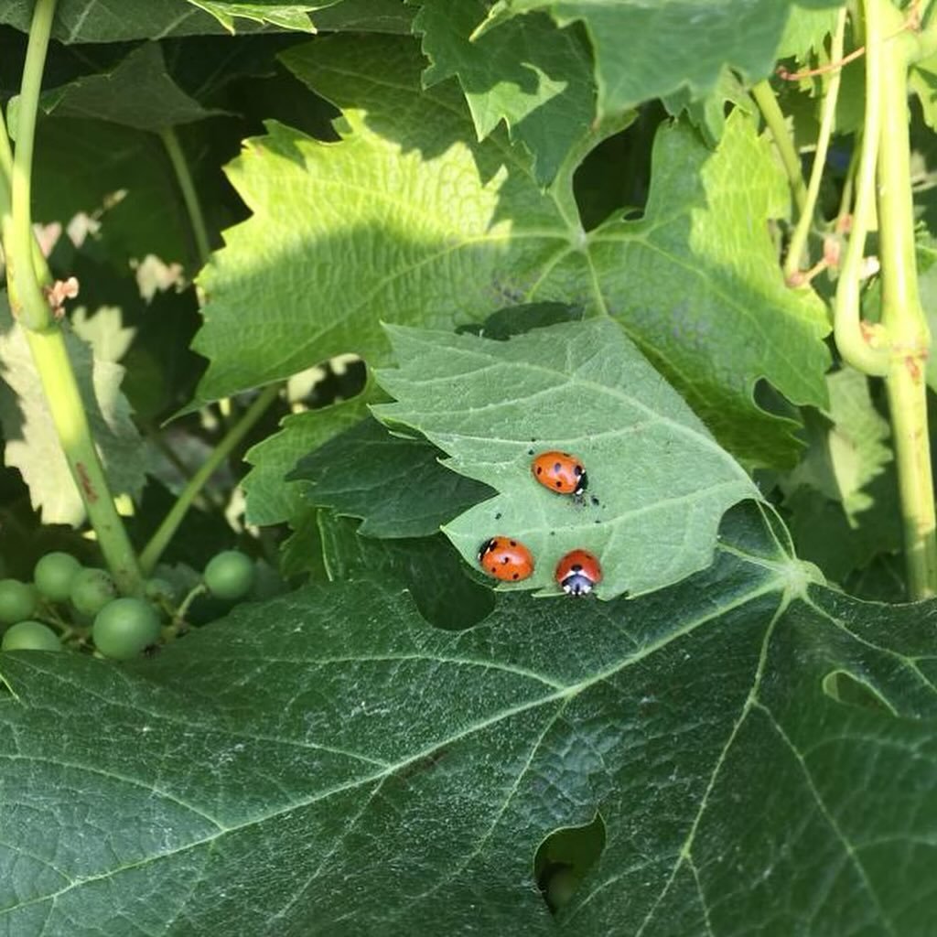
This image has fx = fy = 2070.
Can the hand, opened 0.075 m, get around the small leaf near x=585, y=421? (Y/N) -> Y
Camera distance of the unripe green grape near x=124, y=628? No need to be exact. -> 0.30 m
